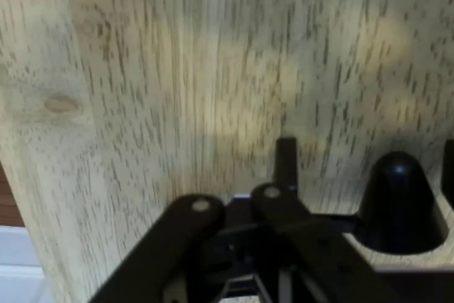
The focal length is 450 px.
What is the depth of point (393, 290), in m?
0.08
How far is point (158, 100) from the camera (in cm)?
15.5
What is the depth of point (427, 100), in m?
0.16
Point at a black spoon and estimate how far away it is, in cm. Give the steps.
Position in the image: (400, 215)
Edge pixels: (365, 187), (422, 253)
Apparent size = √((422 − 365)² + (253 − 187)²) = 87 px
Physical size ≈ 3.0 cm
Distance = focal length × physical size ÷ apparent size = 450 × 3.0 ÷ 87 = 15.5 cm
